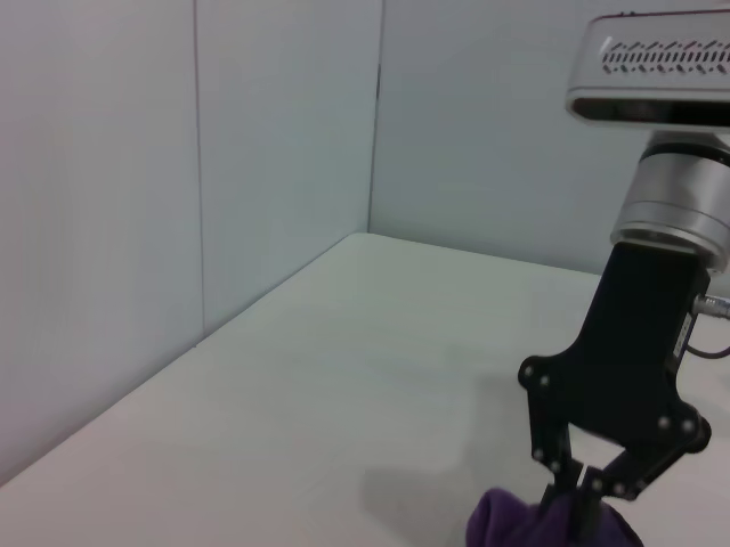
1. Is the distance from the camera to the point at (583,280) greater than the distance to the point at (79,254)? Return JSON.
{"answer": true}
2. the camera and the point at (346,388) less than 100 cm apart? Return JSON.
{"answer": true}
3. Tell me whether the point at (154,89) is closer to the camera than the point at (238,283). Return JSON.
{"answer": true}
